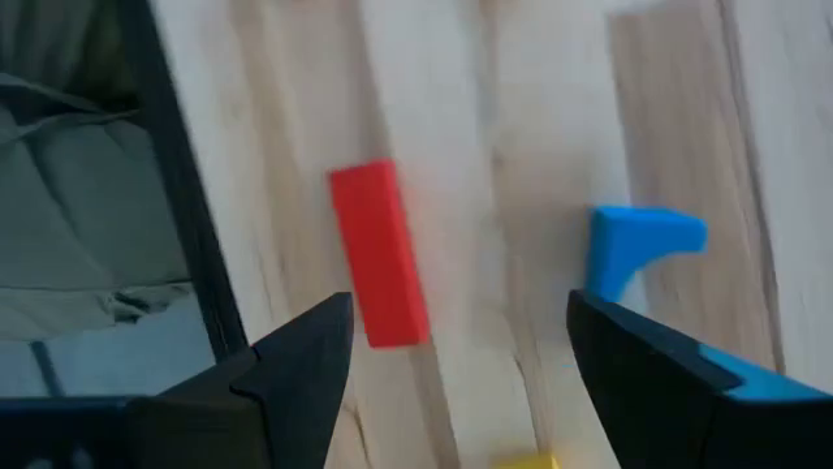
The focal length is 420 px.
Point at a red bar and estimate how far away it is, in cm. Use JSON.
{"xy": [379, 257], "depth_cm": 17.5}
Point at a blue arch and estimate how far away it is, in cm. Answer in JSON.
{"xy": [638, 244], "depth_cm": 13.4}
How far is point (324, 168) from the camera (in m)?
0.18
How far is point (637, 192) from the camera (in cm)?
15.5
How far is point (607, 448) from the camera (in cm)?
17.6
